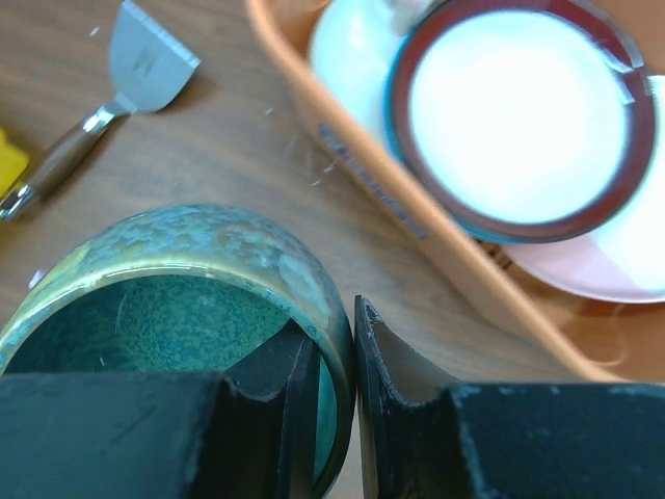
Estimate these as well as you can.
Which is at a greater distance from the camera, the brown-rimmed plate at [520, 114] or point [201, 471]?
Looks like the brown-rimmed plate at [520, 114].
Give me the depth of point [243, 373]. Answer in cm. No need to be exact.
8 centimetres from the camera.
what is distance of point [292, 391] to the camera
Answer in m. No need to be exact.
Depth: 0.07 metres.
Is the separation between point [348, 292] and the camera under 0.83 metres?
yes
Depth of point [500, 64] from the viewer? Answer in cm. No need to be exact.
It's roughly 32 centimetres from the lens.
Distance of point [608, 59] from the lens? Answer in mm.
The camera is 314 millimetres from point [608, 59].
